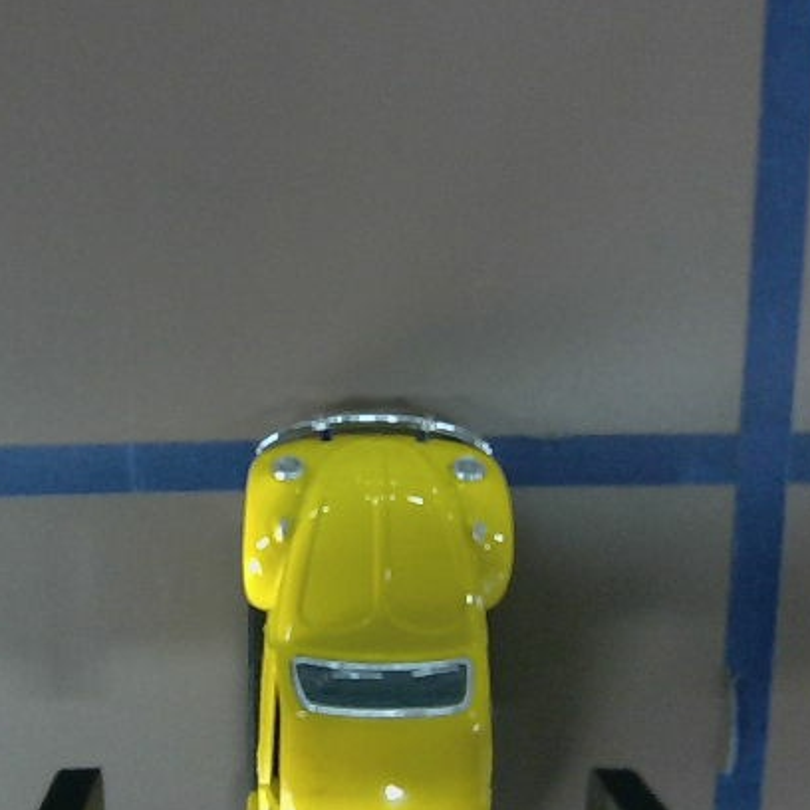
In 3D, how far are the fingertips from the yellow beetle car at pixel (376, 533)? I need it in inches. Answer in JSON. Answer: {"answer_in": 1.9}
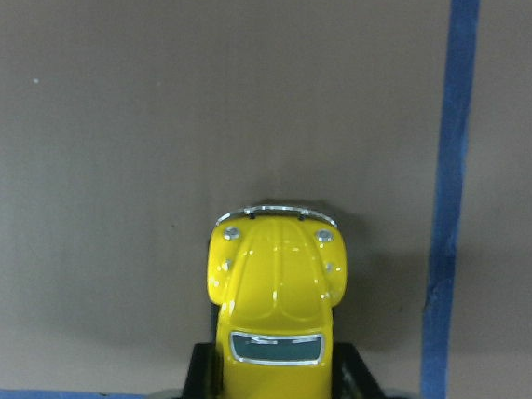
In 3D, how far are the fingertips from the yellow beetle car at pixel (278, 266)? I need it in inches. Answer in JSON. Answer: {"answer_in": 1.9}
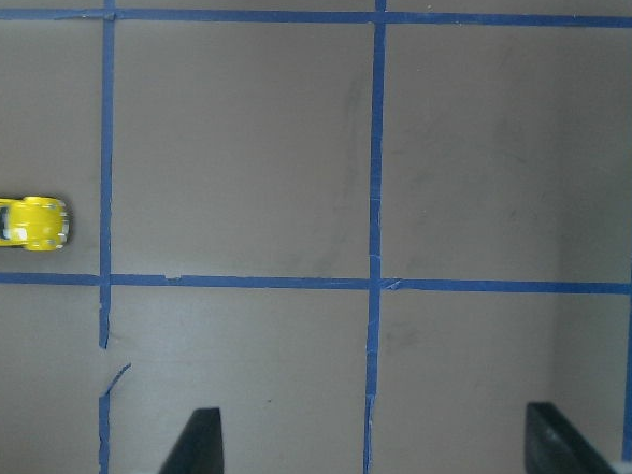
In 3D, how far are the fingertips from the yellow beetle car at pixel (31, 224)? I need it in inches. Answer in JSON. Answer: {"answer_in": 15.3}
